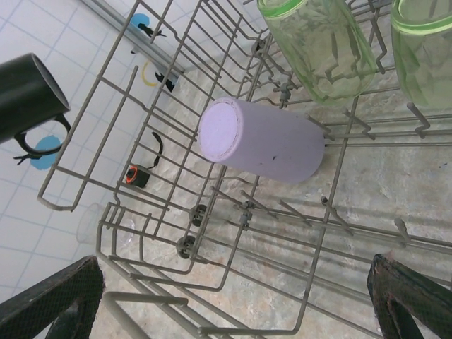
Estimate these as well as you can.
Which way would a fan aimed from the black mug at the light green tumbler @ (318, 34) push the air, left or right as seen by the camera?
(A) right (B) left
(A) right
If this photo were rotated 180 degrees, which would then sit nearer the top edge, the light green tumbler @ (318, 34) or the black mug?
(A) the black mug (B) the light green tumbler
(A) the black mug
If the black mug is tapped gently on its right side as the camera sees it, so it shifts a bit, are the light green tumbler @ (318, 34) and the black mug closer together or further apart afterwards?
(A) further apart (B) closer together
(A) further apart
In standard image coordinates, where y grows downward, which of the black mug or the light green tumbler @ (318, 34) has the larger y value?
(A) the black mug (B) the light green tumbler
(A) the black mug
